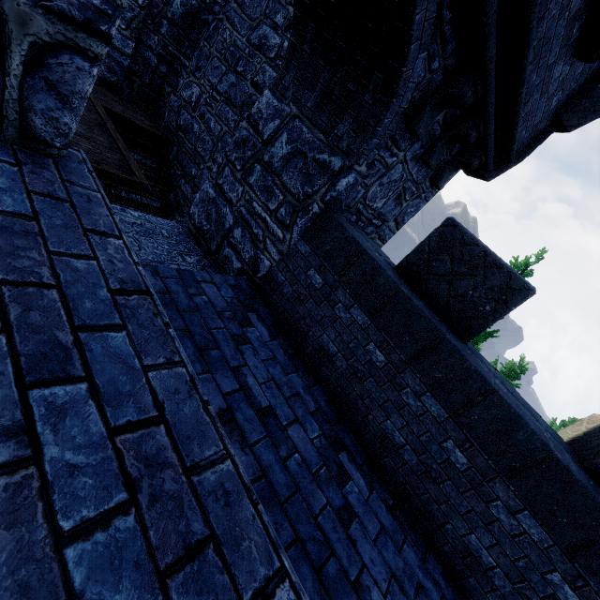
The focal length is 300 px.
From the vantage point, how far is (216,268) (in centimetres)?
526

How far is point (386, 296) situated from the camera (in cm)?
367

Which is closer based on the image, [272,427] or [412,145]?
[272,427]

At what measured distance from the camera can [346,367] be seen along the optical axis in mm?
3930

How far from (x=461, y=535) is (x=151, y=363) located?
12.2ft

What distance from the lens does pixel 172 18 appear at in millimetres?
8000

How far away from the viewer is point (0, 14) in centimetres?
149

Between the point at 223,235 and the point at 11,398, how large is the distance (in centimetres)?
448

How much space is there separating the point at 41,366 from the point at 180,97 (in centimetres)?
995

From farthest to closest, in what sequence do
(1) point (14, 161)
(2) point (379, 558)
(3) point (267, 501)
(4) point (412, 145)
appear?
(4) point (412, 145), (2) point (379, 558), (3) point (267, 501), (1) point (14, 161)

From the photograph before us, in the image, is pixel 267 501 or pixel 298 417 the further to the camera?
pixel 298 417

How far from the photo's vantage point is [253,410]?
3.00 metres

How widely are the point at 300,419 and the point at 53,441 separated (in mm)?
2727

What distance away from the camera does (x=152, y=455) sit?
110 cm

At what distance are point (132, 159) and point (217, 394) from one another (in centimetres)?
550

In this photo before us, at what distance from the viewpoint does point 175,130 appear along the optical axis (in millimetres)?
8664

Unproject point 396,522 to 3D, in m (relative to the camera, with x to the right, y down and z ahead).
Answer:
(1.04, 2.41, 3.24)

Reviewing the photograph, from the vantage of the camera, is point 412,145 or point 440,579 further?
point 412,145

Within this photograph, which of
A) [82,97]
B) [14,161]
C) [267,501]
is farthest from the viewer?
[267,501]

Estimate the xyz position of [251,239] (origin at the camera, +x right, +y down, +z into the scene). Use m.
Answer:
(-0.78, -0.97, 4.82)

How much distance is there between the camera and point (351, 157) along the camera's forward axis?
3943 millimetres

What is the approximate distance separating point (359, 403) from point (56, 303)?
11.1 ft

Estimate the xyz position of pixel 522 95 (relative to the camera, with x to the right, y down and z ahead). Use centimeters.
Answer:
(300, -276, 404)
